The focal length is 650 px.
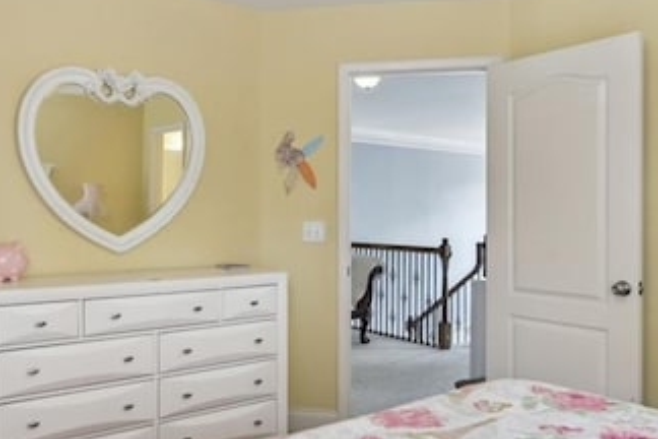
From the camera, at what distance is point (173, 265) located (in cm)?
329

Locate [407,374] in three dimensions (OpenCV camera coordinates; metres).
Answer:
(0.62, 1.27, 5.48)

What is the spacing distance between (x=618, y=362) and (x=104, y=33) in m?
2.75

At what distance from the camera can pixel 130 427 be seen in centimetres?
257

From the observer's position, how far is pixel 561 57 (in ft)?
10.1

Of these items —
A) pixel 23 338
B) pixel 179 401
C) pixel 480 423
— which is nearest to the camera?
pixel 480 423

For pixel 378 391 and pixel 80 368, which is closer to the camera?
pixel 80 368

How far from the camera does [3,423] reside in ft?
7.40

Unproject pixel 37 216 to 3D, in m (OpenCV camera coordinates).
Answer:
(-1.32, -0.01, 2.80)

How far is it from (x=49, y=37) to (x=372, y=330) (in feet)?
17.2

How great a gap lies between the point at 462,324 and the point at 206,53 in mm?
4755

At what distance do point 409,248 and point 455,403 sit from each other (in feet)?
17.5

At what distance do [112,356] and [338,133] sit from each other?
5.76 feet

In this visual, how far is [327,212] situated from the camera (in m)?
3.62

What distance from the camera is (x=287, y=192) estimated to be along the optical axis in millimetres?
3661

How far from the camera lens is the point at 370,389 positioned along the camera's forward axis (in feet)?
16.3

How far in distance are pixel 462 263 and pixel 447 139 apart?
1750mm

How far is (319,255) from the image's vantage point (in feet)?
11.9

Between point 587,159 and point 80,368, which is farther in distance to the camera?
point 587,159

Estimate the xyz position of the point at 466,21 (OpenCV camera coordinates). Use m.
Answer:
(0.71, -1.05, 3.55)

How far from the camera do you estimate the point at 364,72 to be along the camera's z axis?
3613mm

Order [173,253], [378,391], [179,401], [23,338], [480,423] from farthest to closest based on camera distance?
1. [378,391]
2. [173,253]
3. [179,401]
4. [23,338]
5. [480,423]

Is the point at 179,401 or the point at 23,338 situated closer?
the point at 23,338
